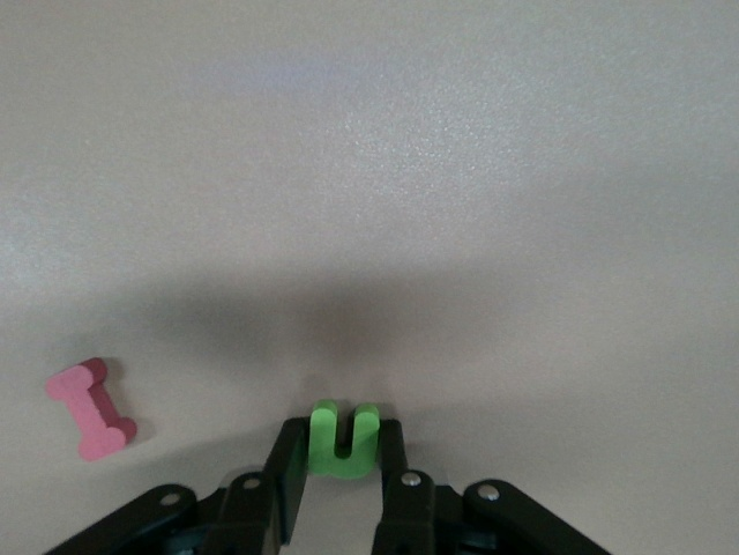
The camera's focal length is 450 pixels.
camera range to the green U-shaped letter seen at 343,465	5.9 inches
camera depth of point 206,476	6.3 inches
farther item, point 684,88 vs point 500,510	point 684,88
point 285,126 camera depth	5.7 inches
